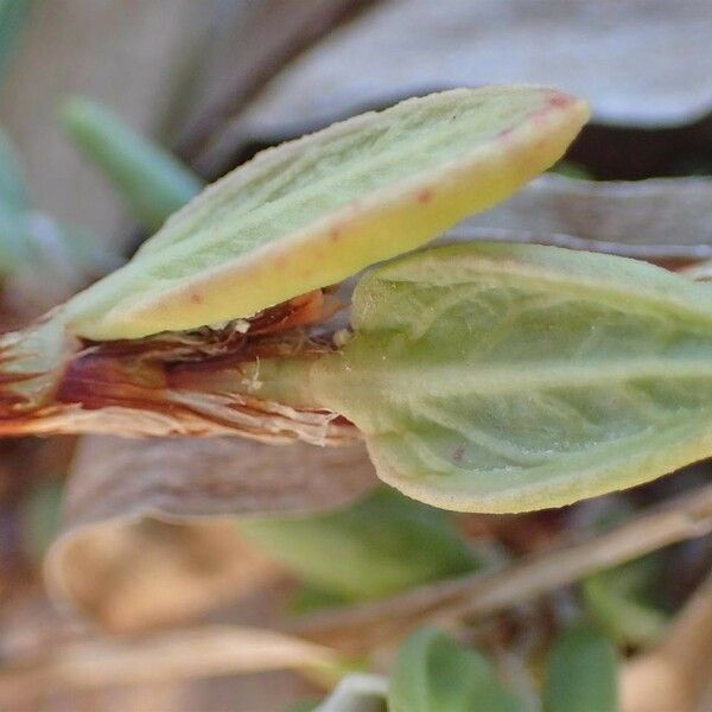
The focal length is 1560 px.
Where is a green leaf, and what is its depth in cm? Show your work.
Pixel: (329, 208)
Edge pixels: (69, 322), (578, 101)
Size in pixels = sqrt((578 - 69)^2 + (322 - 101)^2) = 555 px
Real size: about 1.4 cm
Distance from the camera = focal length * real size / size in pixels = 1560 * 1.4 / 555 = 3.9 cm
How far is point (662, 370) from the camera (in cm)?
4.0
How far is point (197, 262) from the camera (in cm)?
4.1
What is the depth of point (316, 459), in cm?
5.7
